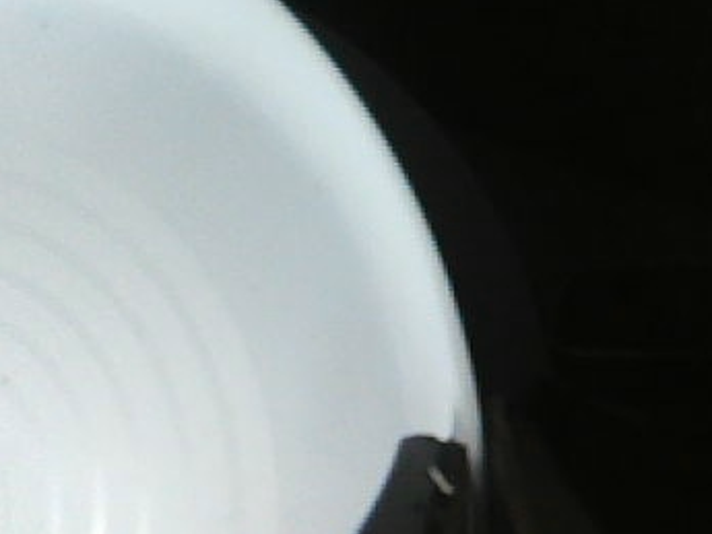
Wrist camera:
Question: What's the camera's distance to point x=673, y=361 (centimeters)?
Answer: 13.3cm

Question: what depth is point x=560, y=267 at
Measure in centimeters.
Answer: 13.9cm

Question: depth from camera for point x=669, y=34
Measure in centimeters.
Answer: 13.6cm

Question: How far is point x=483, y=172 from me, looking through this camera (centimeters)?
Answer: 14.3cm

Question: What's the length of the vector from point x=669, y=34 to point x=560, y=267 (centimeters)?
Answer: 3.5cm

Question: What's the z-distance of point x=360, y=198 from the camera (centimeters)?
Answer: 12.4cm

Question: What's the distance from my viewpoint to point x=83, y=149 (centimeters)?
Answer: 14.1cm

